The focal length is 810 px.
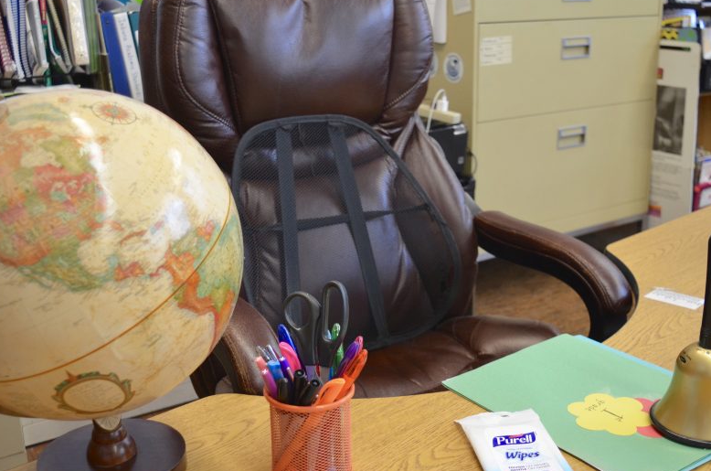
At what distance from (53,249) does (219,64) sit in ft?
2.86

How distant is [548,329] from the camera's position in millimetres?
1589

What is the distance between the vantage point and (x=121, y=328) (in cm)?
73

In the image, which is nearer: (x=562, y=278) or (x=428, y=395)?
(x=428, y=395)

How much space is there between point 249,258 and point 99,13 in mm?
1076

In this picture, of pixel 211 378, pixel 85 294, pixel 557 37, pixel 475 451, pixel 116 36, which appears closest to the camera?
pixel 85 294

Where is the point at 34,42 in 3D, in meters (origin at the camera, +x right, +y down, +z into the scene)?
(-0.84, -0.50, 2.10)

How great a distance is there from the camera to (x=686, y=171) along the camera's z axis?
10.9 feet

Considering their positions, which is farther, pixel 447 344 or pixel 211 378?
pixel 447 344

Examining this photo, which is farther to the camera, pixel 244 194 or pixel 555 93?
pixel 555 93

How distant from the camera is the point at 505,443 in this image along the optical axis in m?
0.91

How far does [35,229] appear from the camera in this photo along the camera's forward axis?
686 millimetres

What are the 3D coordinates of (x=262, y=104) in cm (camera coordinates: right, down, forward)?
(-18, -25, 154)

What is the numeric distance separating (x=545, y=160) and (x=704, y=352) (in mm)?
2235

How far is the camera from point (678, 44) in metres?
3.23

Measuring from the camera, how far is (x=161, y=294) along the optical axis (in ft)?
2.43

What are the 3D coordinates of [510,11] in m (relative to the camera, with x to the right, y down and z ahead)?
(0.54, -0.78, 2.80)

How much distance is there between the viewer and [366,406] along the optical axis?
101 centimetres

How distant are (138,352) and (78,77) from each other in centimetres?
178

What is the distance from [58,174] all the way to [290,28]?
3.02 feet

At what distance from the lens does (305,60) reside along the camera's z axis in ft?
5.10

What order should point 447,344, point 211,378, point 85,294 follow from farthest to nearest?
1. point 447,344
2. point 211,378
3. point 85,294

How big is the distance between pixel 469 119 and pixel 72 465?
220cm
